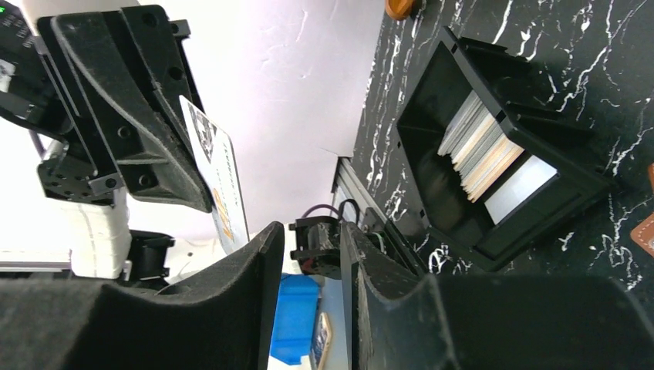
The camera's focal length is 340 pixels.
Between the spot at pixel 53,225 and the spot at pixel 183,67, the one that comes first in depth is the spot at pixel 183,67.
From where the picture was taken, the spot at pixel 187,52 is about 632 mm away.
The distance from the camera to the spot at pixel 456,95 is 344 mm.
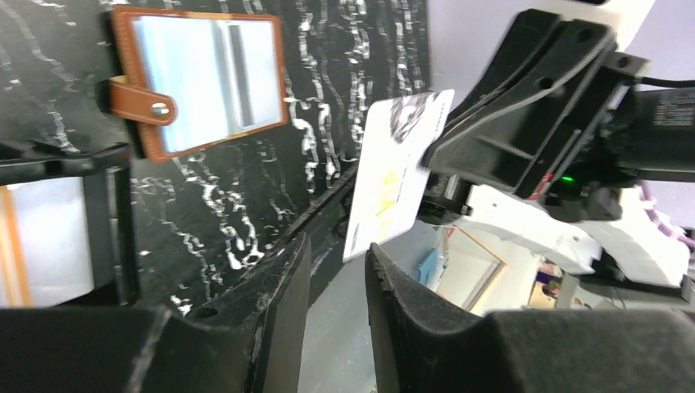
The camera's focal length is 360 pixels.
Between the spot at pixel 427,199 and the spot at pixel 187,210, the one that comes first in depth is the spot at pixel 187,210.
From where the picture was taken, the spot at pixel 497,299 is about 2821 mm away.
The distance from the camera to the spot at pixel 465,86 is 701 mm.
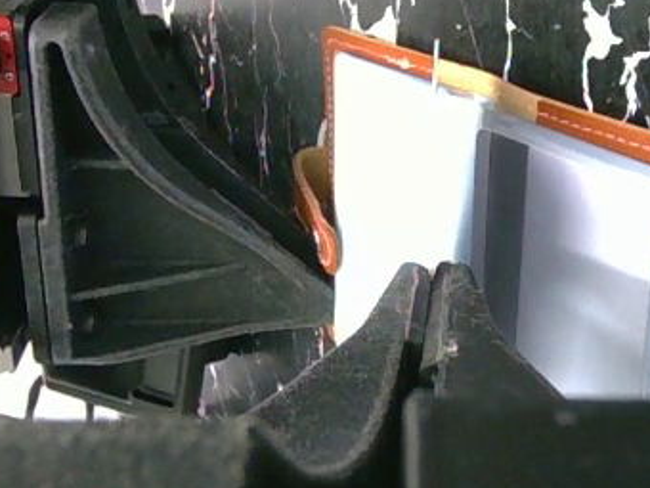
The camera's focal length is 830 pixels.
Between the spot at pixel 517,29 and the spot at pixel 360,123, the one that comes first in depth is the spot at pixel 517,29.
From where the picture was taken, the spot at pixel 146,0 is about 454 mm away.
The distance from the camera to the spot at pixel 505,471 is 32 mm.
